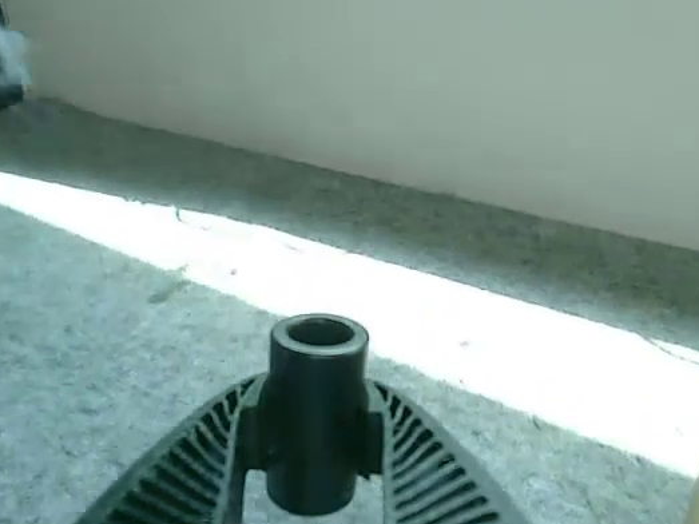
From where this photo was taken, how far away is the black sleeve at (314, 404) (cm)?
10.9 centimetres.

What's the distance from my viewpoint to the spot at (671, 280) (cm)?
39.7 centimetres.

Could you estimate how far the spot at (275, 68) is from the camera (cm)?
53.2 centimetres.

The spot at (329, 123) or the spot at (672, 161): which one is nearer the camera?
The spot at (672, 161).

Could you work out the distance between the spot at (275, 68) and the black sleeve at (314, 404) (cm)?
46.9 centimetres.

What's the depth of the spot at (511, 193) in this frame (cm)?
47.8 centimetres.

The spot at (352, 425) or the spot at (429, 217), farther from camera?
The spot at (429, 217).

